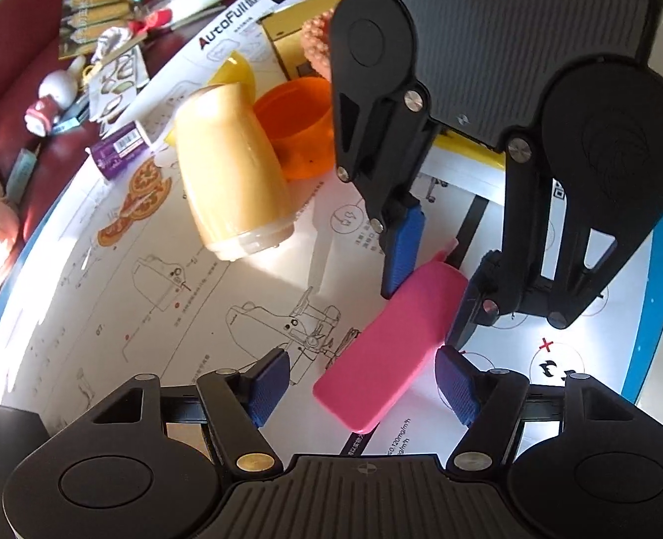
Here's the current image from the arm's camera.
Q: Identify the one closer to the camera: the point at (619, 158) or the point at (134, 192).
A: the point at (619, 158)
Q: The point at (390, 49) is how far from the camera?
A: 10.4 cm
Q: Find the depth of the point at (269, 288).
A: 22.3 cm
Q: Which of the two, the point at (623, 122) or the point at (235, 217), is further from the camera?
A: the point at (235, 217)
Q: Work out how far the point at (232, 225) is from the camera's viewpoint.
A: 18.1 cm
